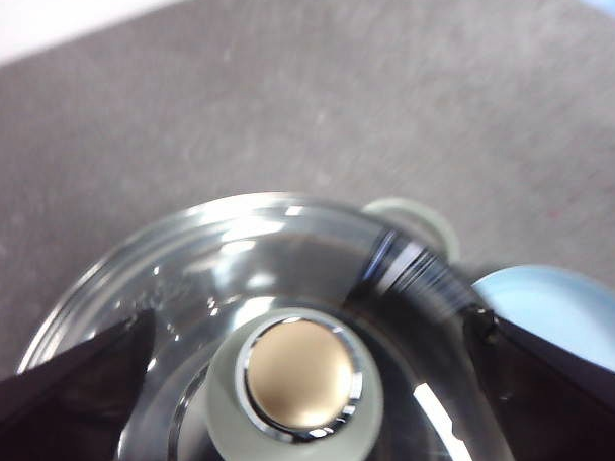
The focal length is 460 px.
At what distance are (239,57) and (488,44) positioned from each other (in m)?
0.34

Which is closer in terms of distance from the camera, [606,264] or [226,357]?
[226,357]

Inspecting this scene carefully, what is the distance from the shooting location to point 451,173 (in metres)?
0.50

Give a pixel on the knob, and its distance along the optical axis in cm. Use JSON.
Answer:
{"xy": [295, 389], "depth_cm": 16.7}

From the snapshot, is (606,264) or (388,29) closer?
(606,264)

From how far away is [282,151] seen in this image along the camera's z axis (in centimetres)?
48.9

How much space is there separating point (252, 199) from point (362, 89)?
1.111ft

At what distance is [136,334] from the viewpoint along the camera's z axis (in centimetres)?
11.5

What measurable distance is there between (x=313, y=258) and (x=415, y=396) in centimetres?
10.4

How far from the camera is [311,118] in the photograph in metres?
0.52

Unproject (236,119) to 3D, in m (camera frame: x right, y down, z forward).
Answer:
(-0.079, -0.122, 0.507)

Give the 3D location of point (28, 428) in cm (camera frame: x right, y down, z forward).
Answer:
(-4.8, 3.4, 8.0)

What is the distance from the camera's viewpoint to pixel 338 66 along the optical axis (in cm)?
58.0

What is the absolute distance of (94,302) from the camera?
22.7cm

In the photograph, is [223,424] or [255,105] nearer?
[223,424]

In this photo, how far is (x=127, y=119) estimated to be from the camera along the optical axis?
49.1 cm

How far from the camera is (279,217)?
27.5cm

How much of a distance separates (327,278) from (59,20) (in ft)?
1.58
